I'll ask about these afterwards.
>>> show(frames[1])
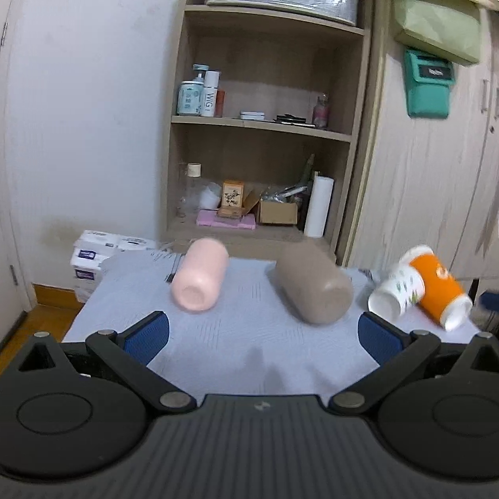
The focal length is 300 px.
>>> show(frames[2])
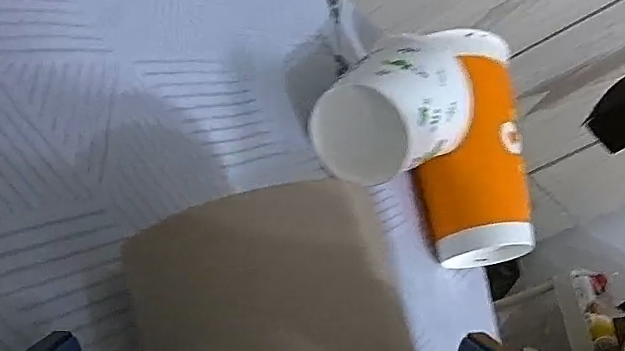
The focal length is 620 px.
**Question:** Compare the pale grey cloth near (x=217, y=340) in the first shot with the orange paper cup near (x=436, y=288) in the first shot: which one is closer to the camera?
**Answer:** pale grey cloth

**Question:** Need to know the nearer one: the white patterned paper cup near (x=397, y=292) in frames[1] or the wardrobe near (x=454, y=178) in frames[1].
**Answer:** white patterned paper cup

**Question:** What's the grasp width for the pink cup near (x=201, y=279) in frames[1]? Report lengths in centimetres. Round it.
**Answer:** 6

